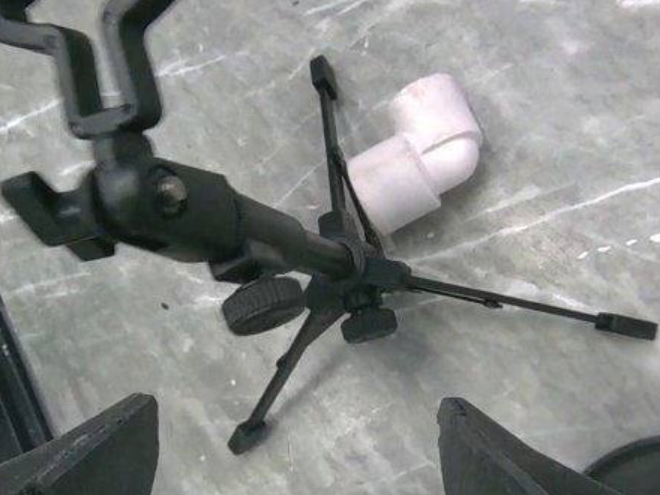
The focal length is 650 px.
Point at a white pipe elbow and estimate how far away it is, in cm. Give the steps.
Position in the image: (422, 161)
Endpoints: (361, 204), (467, 103)
Span in pixels = sqrt((467 - 361)^2 + (204 - 103)^2) = 146 px
Actual span ≈ 6.1 cm
Depth = focal length * actual span / span in pixels = 650 * 6.1 / 146 = 27.2 cm
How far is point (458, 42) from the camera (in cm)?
30.2
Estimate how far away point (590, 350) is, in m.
0.277
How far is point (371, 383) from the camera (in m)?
0.313
